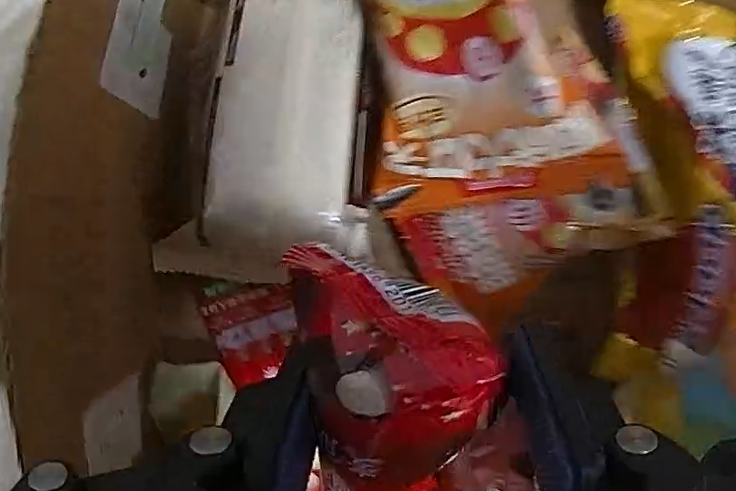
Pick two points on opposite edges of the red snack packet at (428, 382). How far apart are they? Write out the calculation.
Physical size ≈ 3.6 cm
Endpoints: (312, 393), (504, 375)
Apparent size = √((504 − 312)² + (393 − 375)²) = 193 px
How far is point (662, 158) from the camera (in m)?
0.198
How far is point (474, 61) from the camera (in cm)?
15.4
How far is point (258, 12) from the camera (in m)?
0.166
